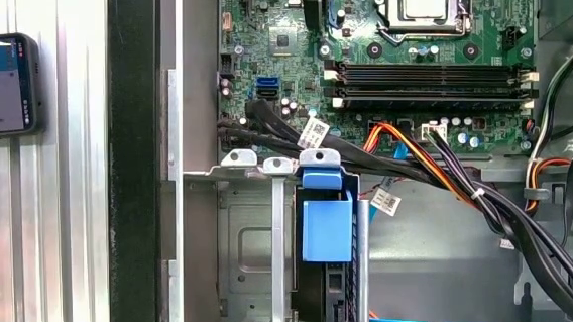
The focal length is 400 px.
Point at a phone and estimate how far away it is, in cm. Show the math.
Pixel: (19, 100)
Opposite edges: (20, 33), (20, 134)
Span in pixels = 134 - 33 = 101 px
Real span ~ 7.9 cm
Distance from the camera = focal length * real span / span in pixels = 400 * 7.9 / 101 = 31.3 cm
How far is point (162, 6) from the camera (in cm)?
15.4
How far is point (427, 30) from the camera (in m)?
0.304
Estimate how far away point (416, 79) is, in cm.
30.1
